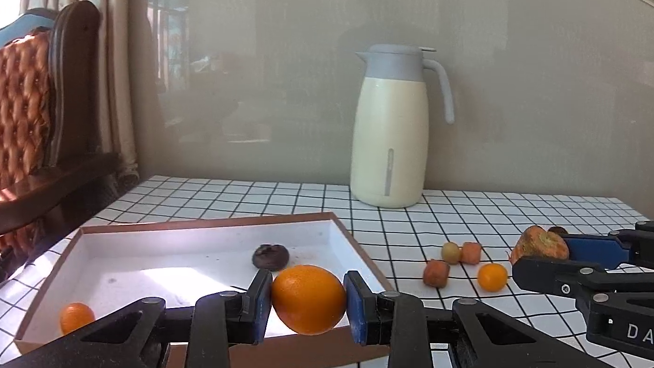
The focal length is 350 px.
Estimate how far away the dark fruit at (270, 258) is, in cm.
39.6
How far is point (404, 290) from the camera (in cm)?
36.9
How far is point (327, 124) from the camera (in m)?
0.684
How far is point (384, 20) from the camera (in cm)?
60.7
